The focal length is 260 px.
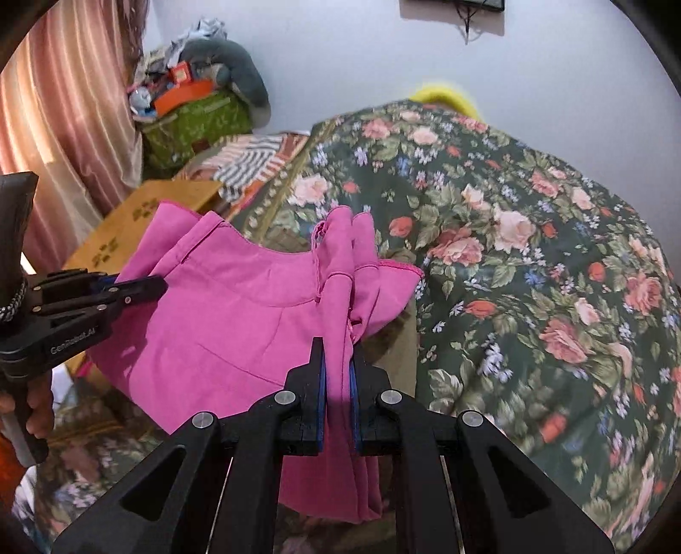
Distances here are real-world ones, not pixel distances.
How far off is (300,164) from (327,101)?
38.39 inches

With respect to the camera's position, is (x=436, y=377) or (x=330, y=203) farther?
(x=330, y=203)

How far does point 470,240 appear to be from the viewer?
0.844ft

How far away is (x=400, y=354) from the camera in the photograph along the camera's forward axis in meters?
0.168

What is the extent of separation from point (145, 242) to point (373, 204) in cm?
25.7

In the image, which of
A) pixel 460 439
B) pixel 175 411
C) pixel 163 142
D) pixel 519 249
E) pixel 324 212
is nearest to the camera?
pixel 460 439

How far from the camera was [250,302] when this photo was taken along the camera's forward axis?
0.582 ft

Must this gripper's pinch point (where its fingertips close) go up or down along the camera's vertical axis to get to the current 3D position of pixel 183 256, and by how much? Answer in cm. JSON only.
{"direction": "up", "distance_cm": 5.8}

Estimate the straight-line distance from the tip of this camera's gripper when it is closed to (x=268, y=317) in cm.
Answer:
5.8

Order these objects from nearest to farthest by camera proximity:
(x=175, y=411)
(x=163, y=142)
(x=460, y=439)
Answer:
(x=460, y=439) < (x=175, y=411) < (x=163, y=142)

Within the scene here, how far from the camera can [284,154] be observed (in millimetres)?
619

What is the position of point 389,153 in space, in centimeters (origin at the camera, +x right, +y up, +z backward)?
(7.5, 17.2, -31.3)

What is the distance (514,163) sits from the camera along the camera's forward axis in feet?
0.991

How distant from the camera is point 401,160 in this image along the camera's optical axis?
30.3cm

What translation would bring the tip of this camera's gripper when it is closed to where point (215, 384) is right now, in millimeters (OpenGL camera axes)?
(-75, -28, -17)

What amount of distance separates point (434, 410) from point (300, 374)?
0.091 meters

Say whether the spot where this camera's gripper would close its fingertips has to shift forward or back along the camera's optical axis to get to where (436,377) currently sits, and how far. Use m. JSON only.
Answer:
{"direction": "forward", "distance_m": 0.024}

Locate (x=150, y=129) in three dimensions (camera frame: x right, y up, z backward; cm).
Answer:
(-92.8, 77.5, -92.0)

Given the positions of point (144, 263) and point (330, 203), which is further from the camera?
point (330, 203)

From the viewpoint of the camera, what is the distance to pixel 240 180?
575mm

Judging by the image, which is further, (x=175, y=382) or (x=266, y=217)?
(x=266, y=217)

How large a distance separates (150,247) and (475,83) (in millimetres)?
1191

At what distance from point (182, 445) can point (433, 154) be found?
14.13 inches

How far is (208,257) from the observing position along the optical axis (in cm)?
19.2

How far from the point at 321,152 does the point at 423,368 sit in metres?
0.326

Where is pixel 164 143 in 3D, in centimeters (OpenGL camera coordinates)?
(-85.1, 70.5, -99.2)

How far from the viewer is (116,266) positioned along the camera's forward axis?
13.96 inches
